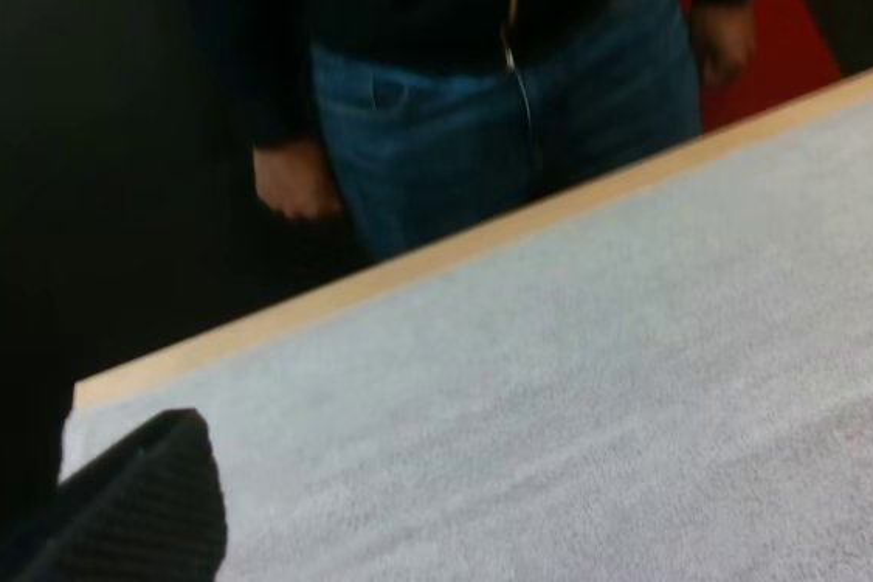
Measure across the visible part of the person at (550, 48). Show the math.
Physical span ≈ 55.9 cm
Endpoints: (203, 48), (752, 48)
Span in pixels = 752 − 203 = 549 px
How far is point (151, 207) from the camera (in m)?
1.285
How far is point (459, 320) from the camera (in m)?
0.748
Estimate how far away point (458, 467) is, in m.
0.623
